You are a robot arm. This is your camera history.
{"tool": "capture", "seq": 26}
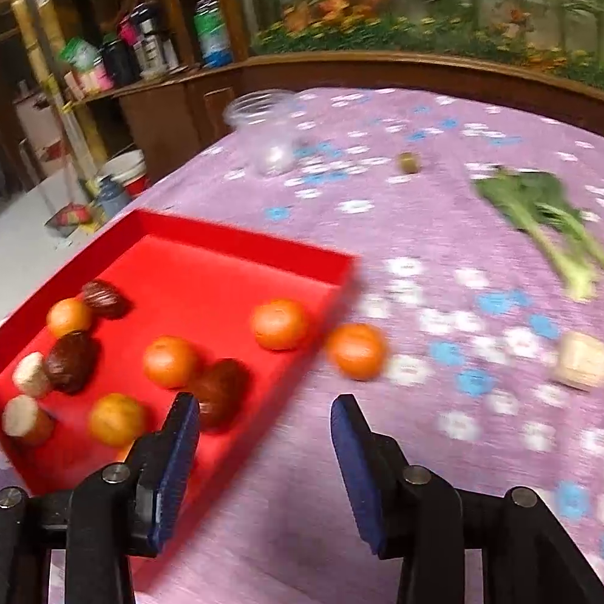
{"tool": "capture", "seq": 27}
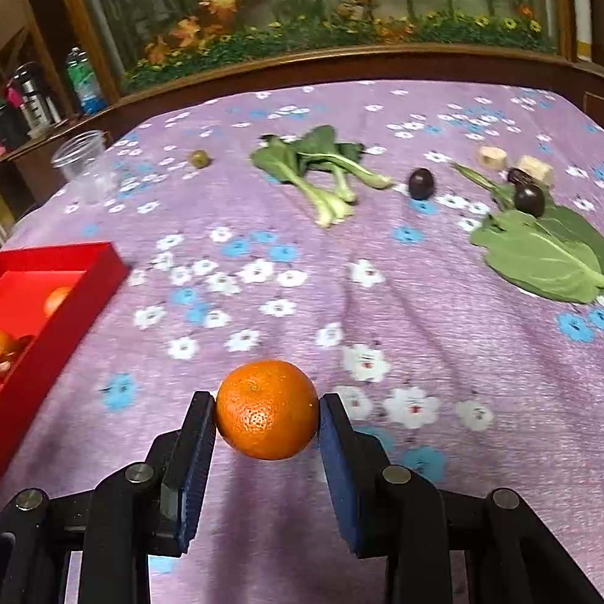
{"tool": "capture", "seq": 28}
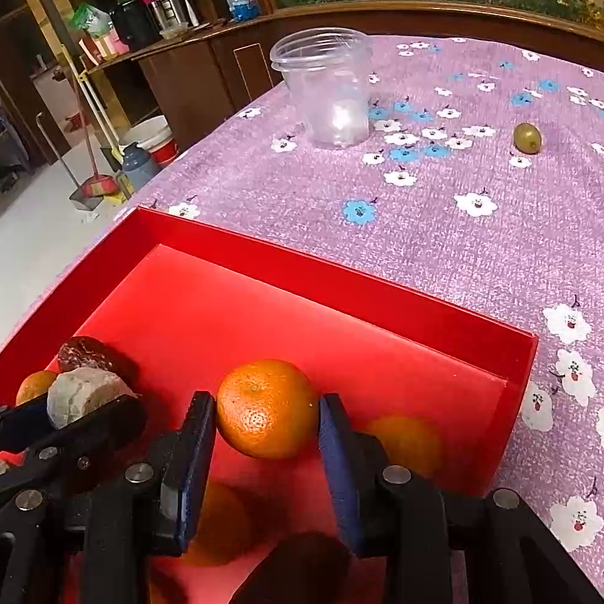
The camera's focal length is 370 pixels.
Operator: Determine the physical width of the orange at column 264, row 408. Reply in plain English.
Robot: Approximately 0.031 m.
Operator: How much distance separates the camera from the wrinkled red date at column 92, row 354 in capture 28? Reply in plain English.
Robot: About 0.173 m from the camera.
